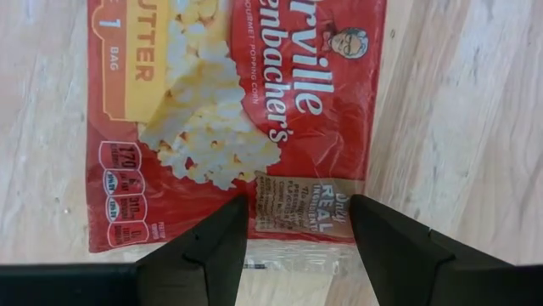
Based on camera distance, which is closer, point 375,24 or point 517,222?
point 375,24

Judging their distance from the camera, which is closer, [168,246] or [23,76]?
[168,246]

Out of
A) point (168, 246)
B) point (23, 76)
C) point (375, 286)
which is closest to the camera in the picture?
point (168, 246)

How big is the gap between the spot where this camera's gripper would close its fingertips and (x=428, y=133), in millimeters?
61

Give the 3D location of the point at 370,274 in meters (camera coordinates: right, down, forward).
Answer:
(0.032, 0.039, 0.091)

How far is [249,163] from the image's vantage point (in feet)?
0.314

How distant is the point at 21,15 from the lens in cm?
10.7

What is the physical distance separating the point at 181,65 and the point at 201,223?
0.051m

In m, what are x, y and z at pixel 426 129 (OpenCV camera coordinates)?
(0.063, -0.011, 0.113)

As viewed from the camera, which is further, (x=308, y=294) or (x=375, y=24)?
(x=308, y=294)

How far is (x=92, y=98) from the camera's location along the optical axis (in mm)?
92

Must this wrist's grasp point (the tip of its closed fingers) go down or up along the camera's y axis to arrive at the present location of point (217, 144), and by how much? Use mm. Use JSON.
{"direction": "up", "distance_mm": 23}

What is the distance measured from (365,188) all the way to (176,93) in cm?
7.7

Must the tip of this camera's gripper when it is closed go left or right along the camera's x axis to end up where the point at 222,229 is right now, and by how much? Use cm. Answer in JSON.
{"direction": "left", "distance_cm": 2.4}

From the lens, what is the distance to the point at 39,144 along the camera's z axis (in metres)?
0.111

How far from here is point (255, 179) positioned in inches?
3.80

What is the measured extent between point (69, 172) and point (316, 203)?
3.96 inches

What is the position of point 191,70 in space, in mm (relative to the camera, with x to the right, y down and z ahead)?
(-27, -28, 90)

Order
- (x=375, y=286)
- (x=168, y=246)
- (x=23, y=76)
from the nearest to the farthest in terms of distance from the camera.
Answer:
(x=168, y=246)
(x=375, y=286)
(x=23, y=76)

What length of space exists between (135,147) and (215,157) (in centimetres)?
2.7

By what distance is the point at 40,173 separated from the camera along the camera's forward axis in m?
0.112

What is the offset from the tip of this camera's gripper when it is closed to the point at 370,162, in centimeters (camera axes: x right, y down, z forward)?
(3.0, -1.6, 0.4)

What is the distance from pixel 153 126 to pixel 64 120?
48 millimetres

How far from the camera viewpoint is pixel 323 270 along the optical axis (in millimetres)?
113

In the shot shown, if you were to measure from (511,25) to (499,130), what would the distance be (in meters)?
0.042

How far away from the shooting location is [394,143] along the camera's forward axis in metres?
0.113

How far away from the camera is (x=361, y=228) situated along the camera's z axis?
0.096 m
